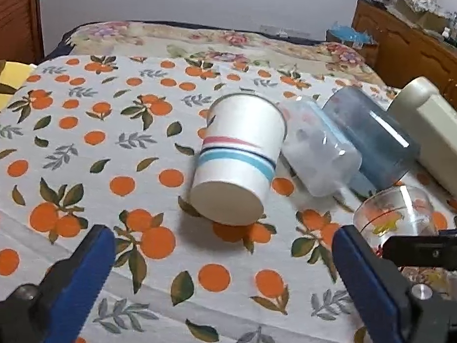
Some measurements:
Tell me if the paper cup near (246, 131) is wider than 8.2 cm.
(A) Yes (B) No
B
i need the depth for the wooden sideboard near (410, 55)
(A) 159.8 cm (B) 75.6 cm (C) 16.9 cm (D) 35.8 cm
A
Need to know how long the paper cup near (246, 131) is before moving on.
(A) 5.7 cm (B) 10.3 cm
B
